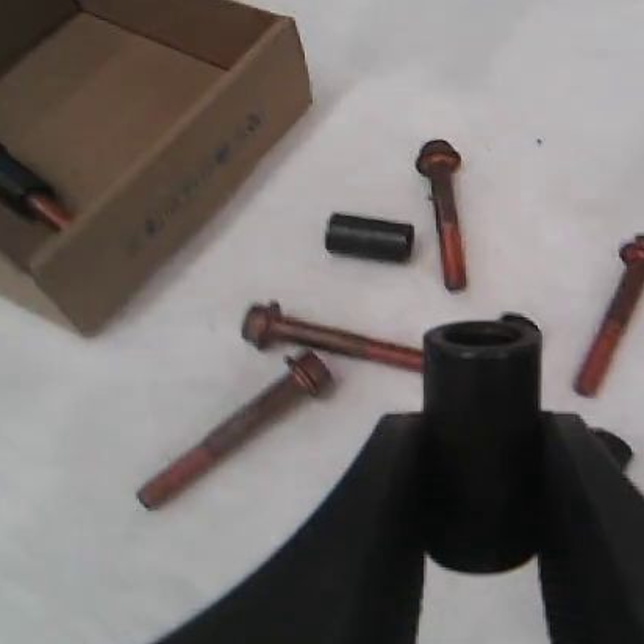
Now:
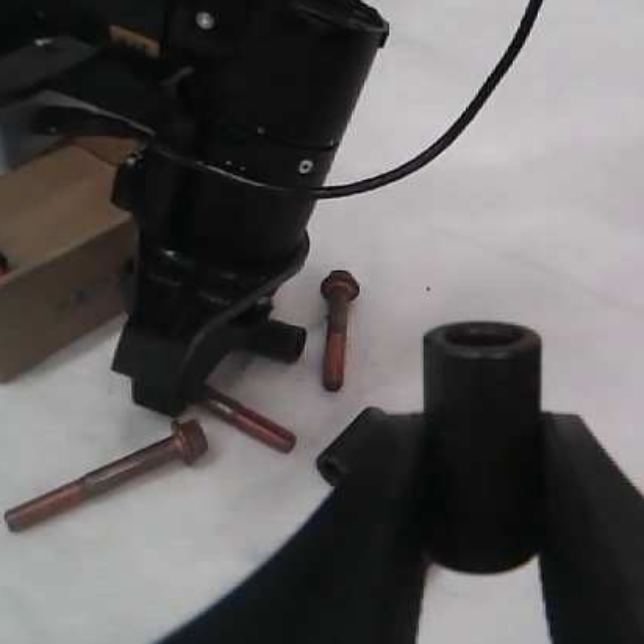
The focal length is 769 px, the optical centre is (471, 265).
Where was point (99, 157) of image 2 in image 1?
[120, 26]
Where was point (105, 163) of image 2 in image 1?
[130, 33]
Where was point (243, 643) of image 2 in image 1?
on the gripper
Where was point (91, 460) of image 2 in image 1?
[212, 413]
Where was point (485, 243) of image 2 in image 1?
[594, 68]
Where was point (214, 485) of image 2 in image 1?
[352, 426]
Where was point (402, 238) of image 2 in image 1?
[494, 77]
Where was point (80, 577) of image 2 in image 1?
[235, 554]
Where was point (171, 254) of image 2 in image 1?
moved
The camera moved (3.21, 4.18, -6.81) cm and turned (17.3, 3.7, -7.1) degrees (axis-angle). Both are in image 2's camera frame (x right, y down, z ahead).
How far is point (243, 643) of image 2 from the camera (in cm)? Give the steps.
Match in image 1: it moves with the camera, so can't triangulate
Depth by eye ≈ 6.3 cm
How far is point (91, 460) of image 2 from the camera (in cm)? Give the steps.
Match in image 1: (212, 413)
Lens distortion: small
Corrected for the turn = (212, 413) rotated by (-17.3, -3.7, 7.1) degrees = (89, 641)
Shift in y = 641 − 460 = 181 px
Pixels from centre = 641 − 265 = 376 px
Depth = (focal length × move down − pixels from centre × move ahead) / shift = (769 × 4.18 − 376 × (-6.81)) / 181 = (3214.42 − (-2560.56)) / 181 = 5774.98 / 181 = 31.9 cm
